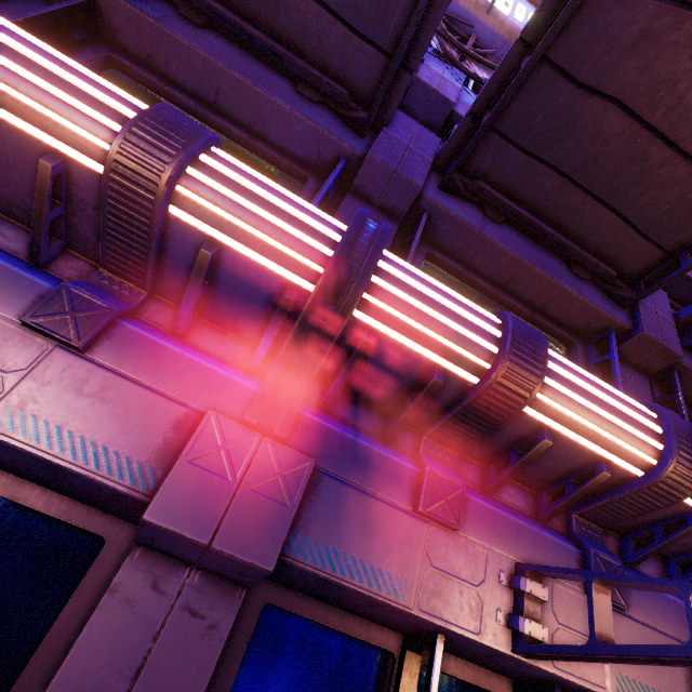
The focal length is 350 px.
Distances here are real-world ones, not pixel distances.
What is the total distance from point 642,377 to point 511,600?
4.95m

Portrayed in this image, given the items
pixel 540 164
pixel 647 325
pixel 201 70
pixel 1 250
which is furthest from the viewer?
pixel 647 325

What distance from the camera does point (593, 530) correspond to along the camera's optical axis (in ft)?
11.7

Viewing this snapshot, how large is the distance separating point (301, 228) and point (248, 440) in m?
1.60

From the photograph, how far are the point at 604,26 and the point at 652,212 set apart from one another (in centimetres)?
251

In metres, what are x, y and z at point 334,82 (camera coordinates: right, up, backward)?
(-0.16, 3.64, -4.78)

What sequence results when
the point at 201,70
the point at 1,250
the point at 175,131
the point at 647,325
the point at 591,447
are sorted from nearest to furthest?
the point at 175,131
the point at 1,250
the point at 591,447
the point at 201,70
the point at 647,325

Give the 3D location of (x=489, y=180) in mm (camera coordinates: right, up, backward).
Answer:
(2161, 2503, -5219)

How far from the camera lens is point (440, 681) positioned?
9.93ft

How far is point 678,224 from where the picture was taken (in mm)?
4953

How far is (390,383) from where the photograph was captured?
307 centimetres

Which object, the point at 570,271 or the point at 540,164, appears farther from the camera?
the point at 570,271

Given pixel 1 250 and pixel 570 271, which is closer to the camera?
pixel 1 250

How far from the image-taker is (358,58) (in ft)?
15.2

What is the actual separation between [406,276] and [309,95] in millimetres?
3729

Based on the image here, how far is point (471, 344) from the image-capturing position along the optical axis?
280 cm

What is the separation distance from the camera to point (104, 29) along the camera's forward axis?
14.8 ft

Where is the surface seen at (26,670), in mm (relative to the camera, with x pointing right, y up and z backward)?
(-1910, -1942, -2068)

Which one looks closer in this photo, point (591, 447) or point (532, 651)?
point (532, 651)

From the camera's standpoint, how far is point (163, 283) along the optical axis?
9.44ft

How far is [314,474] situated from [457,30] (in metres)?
8.85

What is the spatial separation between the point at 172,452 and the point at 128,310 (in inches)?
46.4

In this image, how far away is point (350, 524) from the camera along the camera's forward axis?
262 cm
